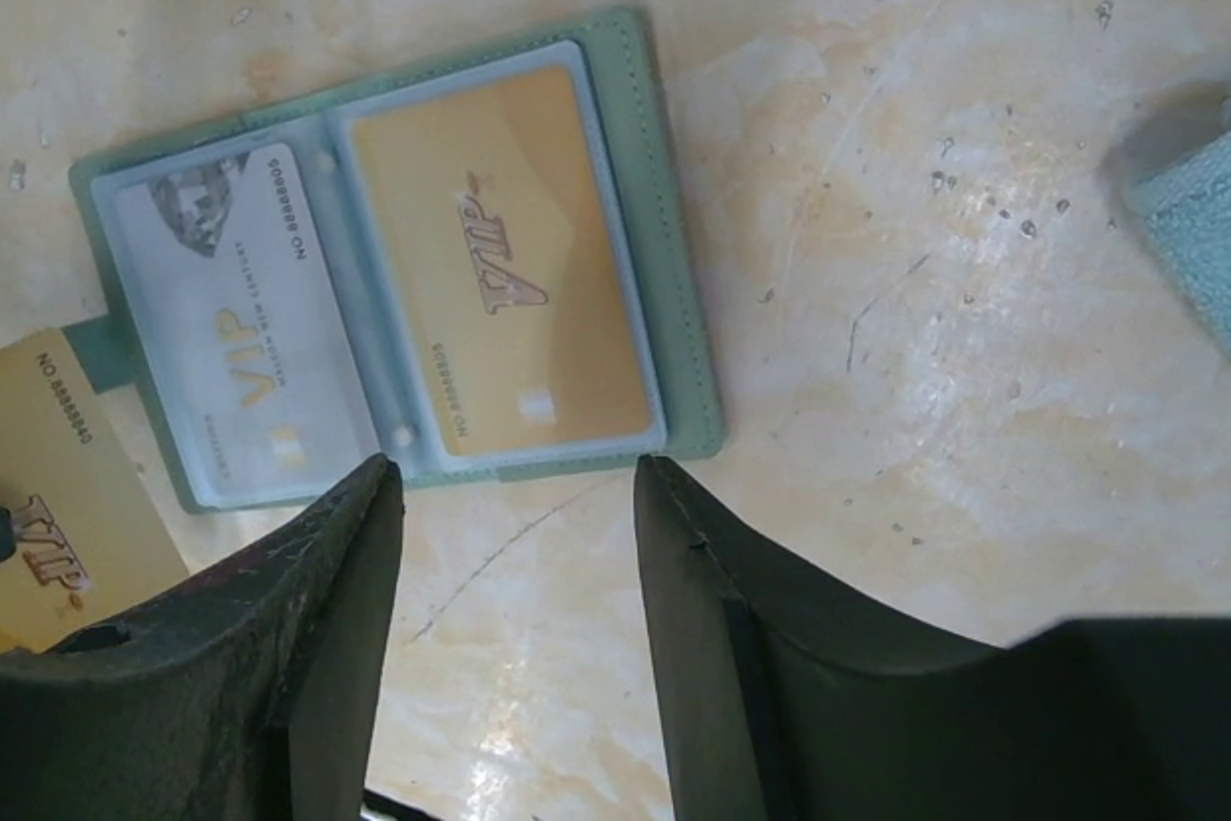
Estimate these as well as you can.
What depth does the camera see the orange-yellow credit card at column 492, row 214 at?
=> 20.2 cm
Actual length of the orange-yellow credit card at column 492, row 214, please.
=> 8.9 cm
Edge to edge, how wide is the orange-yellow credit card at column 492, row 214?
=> 5.6 cm
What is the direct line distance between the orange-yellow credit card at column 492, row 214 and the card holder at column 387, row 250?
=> 2.8 cm
